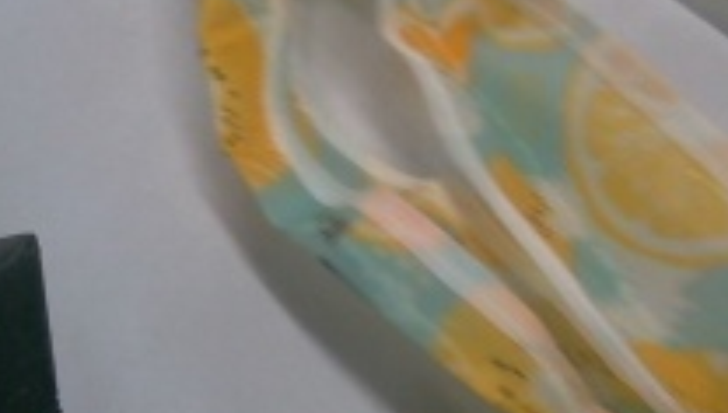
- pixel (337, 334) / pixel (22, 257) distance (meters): 0.079
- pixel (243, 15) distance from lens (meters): 0.164
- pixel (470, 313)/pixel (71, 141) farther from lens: pixel (71, 141)
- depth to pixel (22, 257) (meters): 0.084
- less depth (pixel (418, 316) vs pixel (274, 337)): pixel (418, 316)
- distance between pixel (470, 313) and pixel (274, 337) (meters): 0.046
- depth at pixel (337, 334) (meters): 0.153
